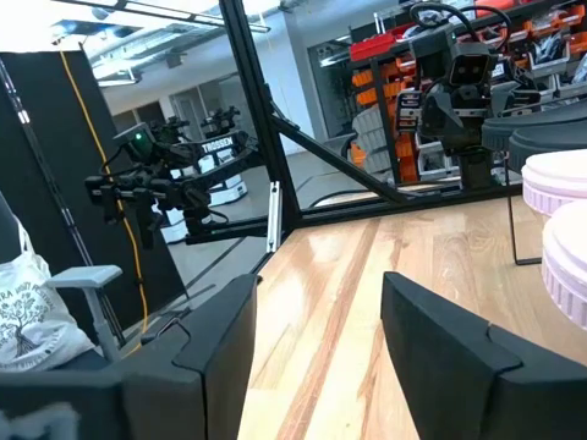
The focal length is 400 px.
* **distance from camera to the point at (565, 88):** 1.795 m
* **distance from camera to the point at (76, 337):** 1.168 m
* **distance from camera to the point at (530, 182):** 0.222 m
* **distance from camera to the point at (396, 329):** 0.093 m
